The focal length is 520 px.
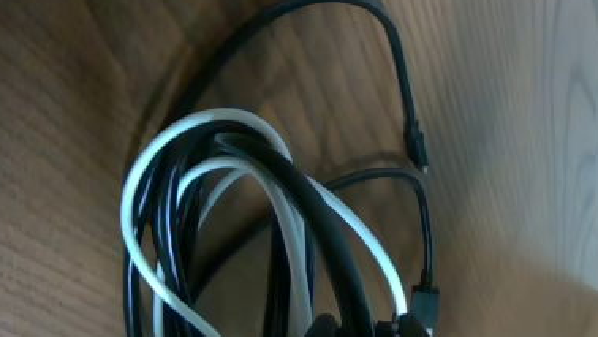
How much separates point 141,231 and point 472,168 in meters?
0.217

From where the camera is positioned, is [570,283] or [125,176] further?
[570,283]

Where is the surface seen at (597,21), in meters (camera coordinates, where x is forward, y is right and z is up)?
(0.361, 0.226, 0.112)

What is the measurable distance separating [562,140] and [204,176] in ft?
1.154

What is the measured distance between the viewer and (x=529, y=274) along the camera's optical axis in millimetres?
485

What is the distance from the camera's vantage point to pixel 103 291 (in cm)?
16.6

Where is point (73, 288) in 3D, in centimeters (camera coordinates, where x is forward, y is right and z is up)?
(15.8, -6.4, -3.5)

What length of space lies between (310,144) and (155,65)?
0.072 meters

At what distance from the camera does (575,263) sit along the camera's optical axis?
61.1cm

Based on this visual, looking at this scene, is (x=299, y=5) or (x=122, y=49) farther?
(x=299, y=5)

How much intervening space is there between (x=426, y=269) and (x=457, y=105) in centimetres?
10.6

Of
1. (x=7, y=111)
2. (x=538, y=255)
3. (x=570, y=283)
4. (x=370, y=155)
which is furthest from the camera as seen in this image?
(x=570, y=283)

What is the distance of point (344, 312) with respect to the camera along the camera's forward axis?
8.8 cm

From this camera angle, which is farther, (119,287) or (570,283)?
(570,283)

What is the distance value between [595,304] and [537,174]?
599mm

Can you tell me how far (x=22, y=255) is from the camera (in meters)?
0.145

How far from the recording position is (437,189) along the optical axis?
0.288 m

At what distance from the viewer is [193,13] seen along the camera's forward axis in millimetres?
149

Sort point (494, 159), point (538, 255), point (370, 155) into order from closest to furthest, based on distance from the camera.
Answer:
point (370, 155) → point (494, 159) → point (538, 255)

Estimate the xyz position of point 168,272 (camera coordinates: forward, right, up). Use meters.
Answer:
(0.156, -0.037, -0.030)

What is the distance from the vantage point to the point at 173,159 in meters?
0.148

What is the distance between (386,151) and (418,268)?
103 millimetres

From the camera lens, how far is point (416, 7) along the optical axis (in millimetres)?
213
